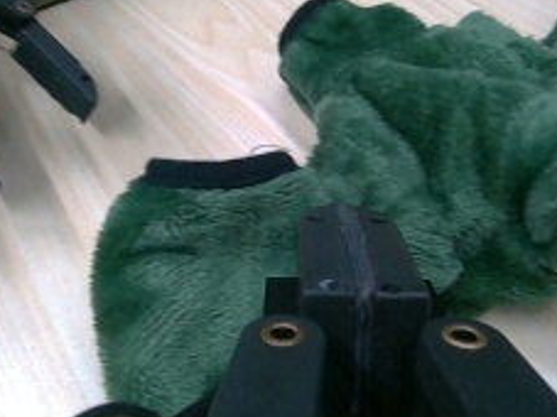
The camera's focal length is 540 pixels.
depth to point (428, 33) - 20.7 cm.
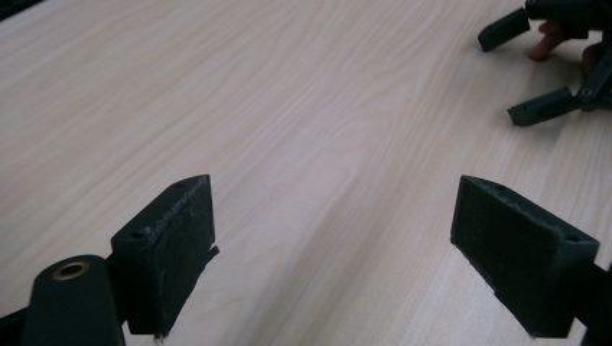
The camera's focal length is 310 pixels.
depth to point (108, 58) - 28.8 cm.
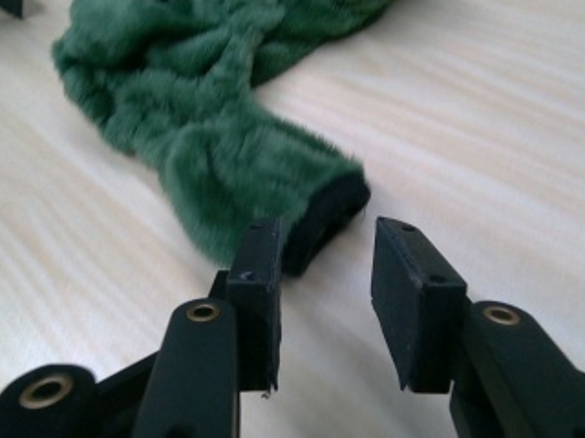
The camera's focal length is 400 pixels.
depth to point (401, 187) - 16.3 cm.
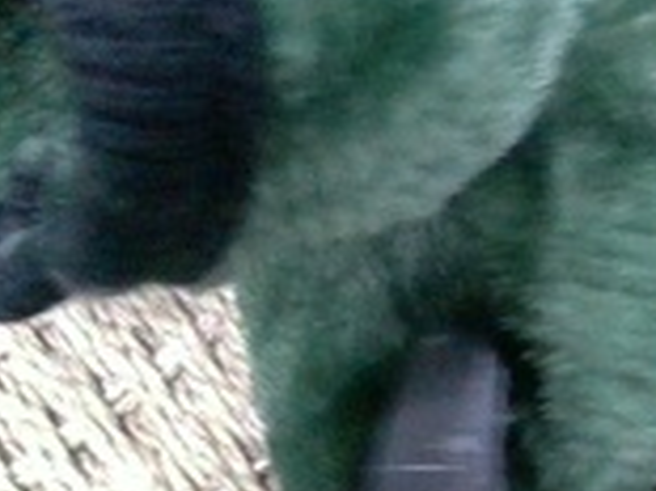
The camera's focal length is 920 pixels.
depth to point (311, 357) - 9.9 cm.
